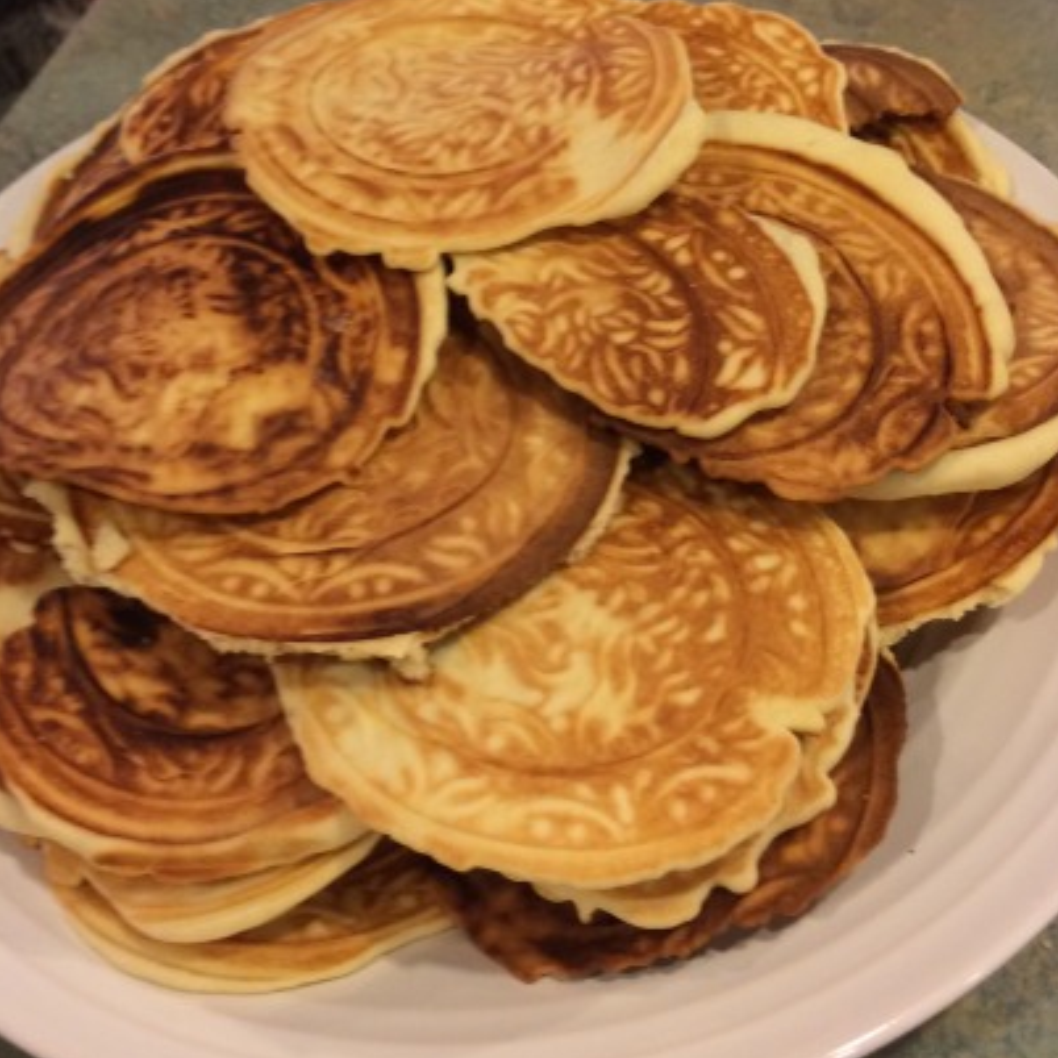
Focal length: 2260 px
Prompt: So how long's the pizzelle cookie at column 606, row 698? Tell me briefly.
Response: Physically, the pizzelle cookie at column 606, row 698 is about 4.4 inches in length.

